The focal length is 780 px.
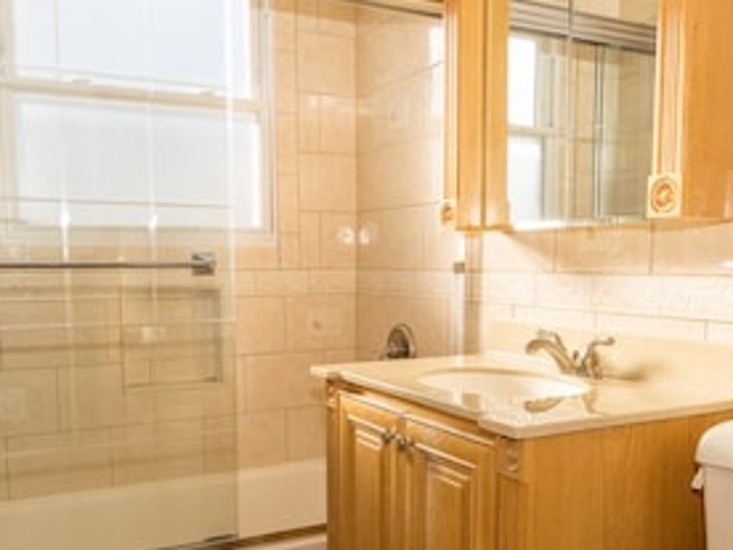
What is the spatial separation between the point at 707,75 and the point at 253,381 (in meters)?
1.93

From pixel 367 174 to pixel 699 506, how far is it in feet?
6.01

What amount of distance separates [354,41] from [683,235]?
177cm

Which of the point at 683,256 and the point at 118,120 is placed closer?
the point at 683,256

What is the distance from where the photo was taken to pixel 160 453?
8.35ft

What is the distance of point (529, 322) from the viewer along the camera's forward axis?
2065 millimetres

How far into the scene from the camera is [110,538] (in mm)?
2197

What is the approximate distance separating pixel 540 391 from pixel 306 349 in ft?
4.40

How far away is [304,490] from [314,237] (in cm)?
94

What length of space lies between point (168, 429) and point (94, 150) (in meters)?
0.93

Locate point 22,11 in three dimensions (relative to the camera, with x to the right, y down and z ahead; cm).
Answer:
(-102, -77, 250)

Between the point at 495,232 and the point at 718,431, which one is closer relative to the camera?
the point at 718,431

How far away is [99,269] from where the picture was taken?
2.59 m

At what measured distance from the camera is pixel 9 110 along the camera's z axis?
8.18 feet

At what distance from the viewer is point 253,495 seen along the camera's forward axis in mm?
2702

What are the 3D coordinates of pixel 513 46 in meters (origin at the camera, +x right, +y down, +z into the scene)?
(0.39, -0.58, 2.09)

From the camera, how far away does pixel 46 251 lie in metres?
2.52

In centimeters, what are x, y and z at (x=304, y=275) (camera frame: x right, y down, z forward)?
(-23, 1, 299)

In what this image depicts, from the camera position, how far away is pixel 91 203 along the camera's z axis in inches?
103

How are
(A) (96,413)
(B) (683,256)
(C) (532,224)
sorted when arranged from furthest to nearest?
(A) (96,413) > (C) (532,224) > (B) (683,256)

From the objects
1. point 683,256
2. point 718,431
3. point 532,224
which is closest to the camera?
point 718,431

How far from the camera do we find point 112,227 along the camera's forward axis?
2.63 metres
